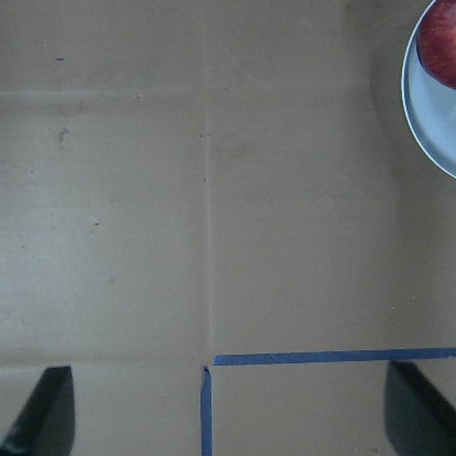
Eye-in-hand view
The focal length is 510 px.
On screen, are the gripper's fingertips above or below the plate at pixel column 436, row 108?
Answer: below
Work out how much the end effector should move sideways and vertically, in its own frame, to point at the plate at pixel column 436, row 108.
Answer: 18.9 centimeters right, 10.0 centimeters up
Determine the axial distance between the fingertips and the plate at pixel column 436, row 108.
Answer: 27.2 centimeters
